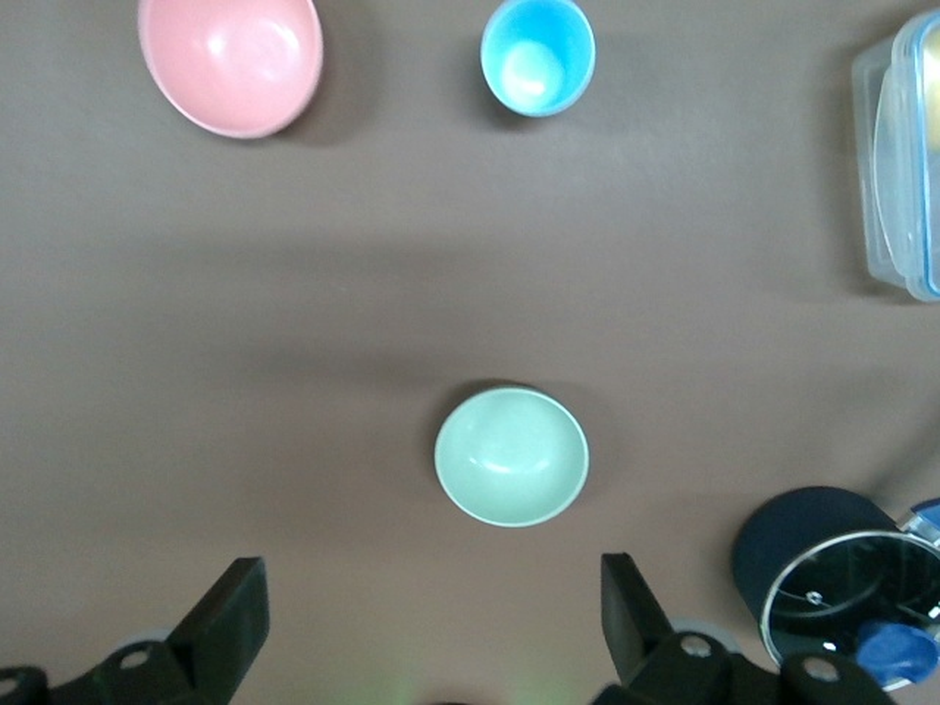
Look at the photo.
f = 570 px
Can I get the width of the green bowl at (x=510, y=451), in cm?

13.5 cm

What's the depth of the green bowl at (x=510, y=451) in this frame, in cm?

55.1 cm

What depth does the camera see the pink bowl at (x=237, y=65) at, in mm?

458 mm

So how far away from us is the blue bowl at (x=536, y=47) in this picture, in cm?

44.1 cm

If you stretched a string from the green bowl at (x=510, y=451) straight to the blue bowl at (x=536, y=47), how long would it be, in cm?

35.2 cm

